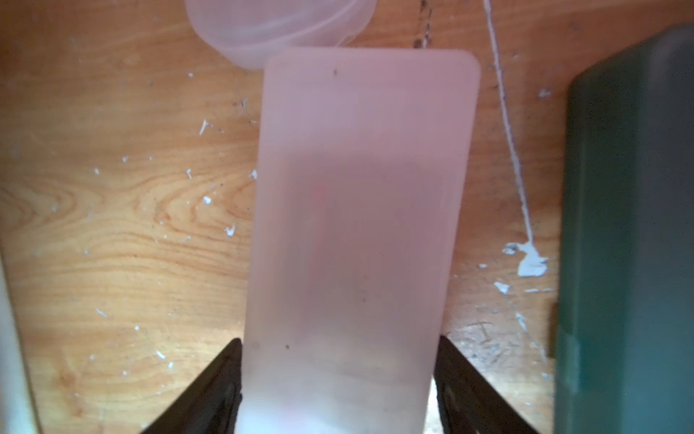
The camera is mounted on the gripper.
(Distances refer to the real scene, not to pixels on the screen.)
How far are the spot at (549,105) and the spot at (179,407) from each other? Answer in a sentence. From the spot at (549,105) to the spot at (179,407) it is 14.8 cm.
What's the 3D distance the spot at (603,205) to the spot at (426,355)? Answer in a sentence. The actual distance between the spot at (603,205) and the spot at (426,355) is close to 6.9 cm.
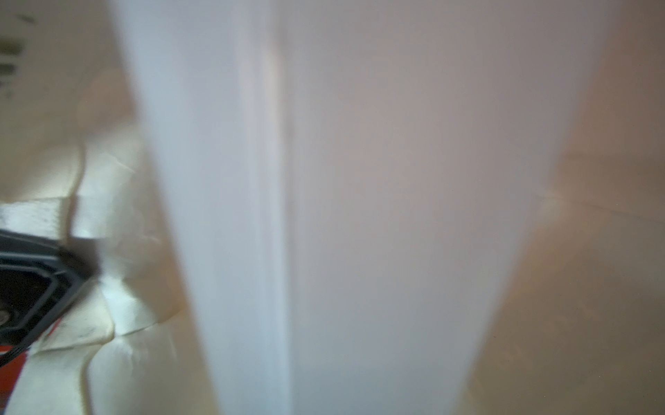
How far are the spot at (384,356) and the spot at (269,344) from each other? Answer in a sentence. From the spot at (384,356) to the spot at (269,344) it is 4.6 cm.
What's the 3D distance the spot at (79,293) to the spot at (294,390)? Answer in a sentence. The actual distance between the spot at (79,293) and the spot at (294,390) is close to 11.8 cm.
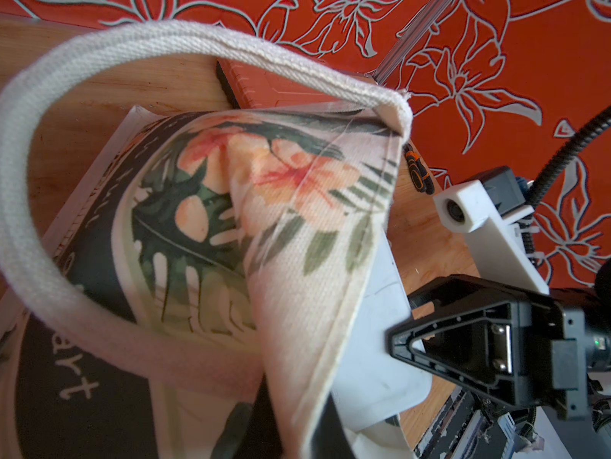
How far are the case at (371,357) and the spot at (309,294) from each other? Answer in a sentence. From the case at (371,357) to the spot at (309,294) it is 13.9 cm.
What's the 3D distance the spot at (368,48) to the spot at (3,67)? Answer in a sentence. The actual distance between the spot at (368,48) and the spot at (3,67) is close to 78.9 cm.
